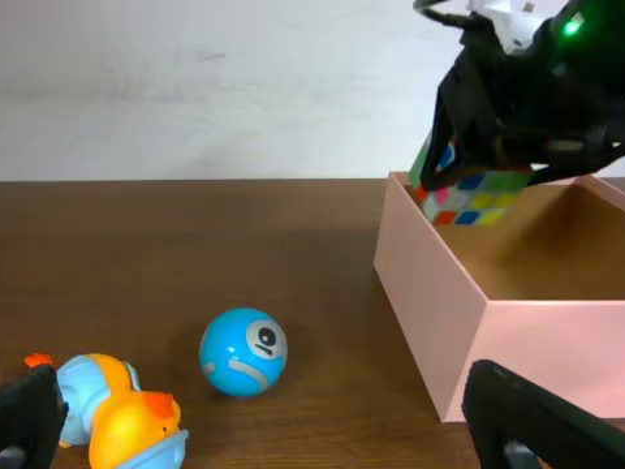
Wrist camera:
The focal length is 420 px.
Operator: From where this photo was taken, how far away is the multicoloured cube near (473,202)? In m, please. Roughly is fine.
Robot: 0.33m, roughly.
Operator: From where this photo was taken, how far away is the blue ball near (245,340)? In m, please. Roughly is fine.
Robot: 0.26m, roughly.
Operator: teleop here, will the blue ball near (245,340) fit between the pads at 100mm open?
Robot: Yes
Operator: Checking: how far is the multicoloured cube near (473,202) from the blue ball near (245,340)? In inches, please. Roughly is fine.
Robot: That's roughly 8in.
